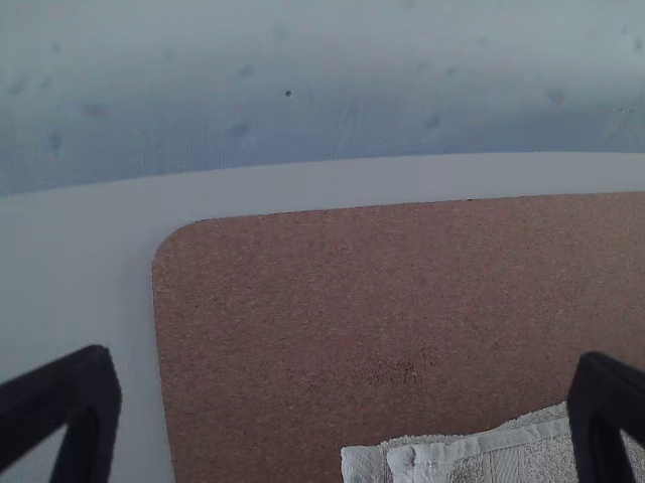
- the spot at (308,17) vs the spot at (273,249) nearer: the spot at (273,249)
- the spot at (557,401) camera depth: 30.0 cm
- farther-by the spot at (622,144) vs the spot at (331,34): 30.8 cm
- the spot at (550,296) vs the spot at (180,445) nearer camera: the spot at (180,445)
